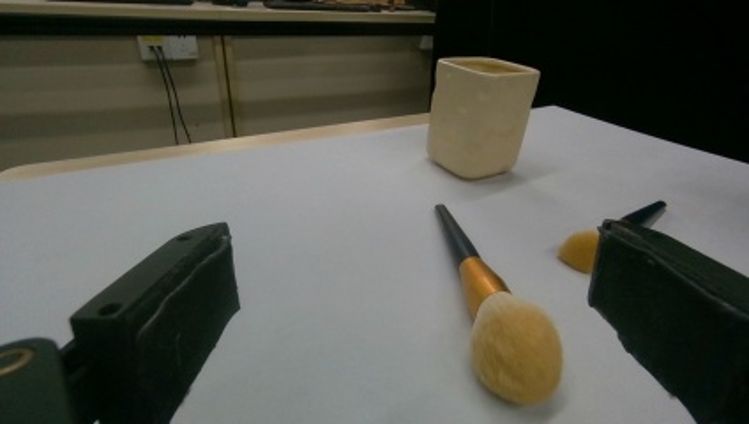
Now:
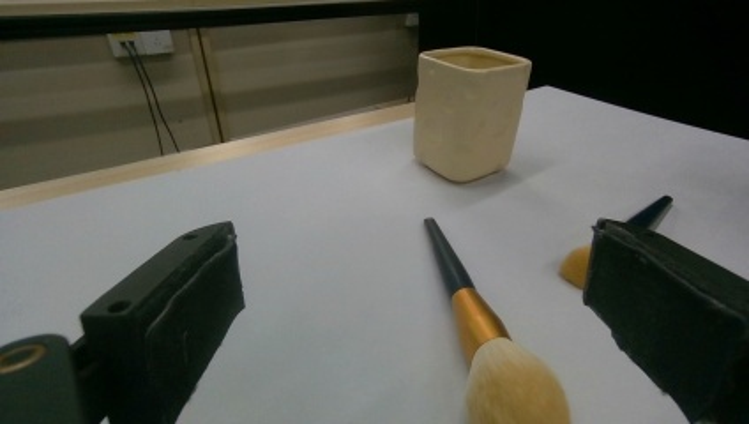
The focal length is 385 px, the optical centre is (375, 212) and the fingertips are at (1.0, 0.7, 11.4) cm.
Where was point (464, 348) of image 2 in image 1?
[469, 307]
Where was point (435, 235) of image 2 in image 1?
[446, 218]
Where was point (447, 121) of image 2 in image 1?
[461, 120]
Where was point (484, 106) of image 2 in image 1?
[495, 108]
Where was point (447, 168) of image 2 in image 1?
[458, 164]
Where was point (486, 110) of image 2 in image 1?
[497, 111]
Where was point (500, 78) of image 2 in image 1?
[511, 83]
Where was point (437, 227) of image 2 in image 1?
[447, 212]
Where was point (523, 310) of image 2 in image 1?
[524, 283]
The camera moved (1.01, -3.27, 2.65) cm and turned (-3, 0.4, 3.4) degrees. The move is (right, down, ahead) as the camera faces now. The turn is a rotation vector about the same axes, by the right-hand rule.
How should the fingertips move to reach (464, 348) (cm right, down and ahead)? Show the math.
Same point in image 1: (469, 307)
Lens distortion: small
Corrected for the turn = (469, 307) rotated by (3, -0.4, -3.4) degrees = (470, 280)
Parallax in y = 280 - 348 = -68 px
Pixels from centre = 280 - 212 = 68 px
Depth = (focal length × move down - pixels from centre × move ahead) / parallax = (385 × (-3.27) - 68 × 2.65) / (-68) = (-1258.95 - 180.2) / (-68) = -1439.15 / (-68) = 21.2 cm
Right of the camera = (x - centre x) × depth / focal length = (464 - 375) × 21.2 / 385 = 4.9 cm
Down from the camera = (y - centre y) × depth / focal length = (348 - 212) × 21.2 / 385 = 7.5 cm
From the fingertips = (right, down, depth) - fingertips = (4.9, 7.5, 21.2) - (1.0, 0.7, 11.4) = (3.9, 6.8, 9.8) cm
If I closed now, would that point be between the fingertips? no
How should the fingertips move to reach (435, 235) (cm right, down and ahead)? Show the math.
Same point in image 1: (446, 218)
Lens distortion: small
Corrected for the turn = (446, 218) rotated by (3, -0.4, -3.4) degrees = (443, 194)
Parallax in y = 194 - 235 = -41 px
Pixels from centre = 194 - 212 = -18 px
Depth = (focal length × move down - pixels from centre × move ahead) / parallax = (385 × (-3.27) - (-18) × 2.65) / (-41) = (-1258.95 - (-47.7)) / (-41) = -1211.25 / (-41) = 29.5 cm
Right of the camera = (x - centre x) × depth / focal length = (435 - 375) × 29.5 / 385 = 4.6 cm
Down from the camera = (y - centre y) × depth / focal length = (235 - 212) × 29.5 / 385 = 1.8 cm
From the fingertips = (right, down, depth) - fingertips = (4.6, 1.8, 29.5) - (1.0, 0.7, 11.4) = (3.6, 1.1, 18.1) cm
If I closed now, would that point be between the fingertips? no
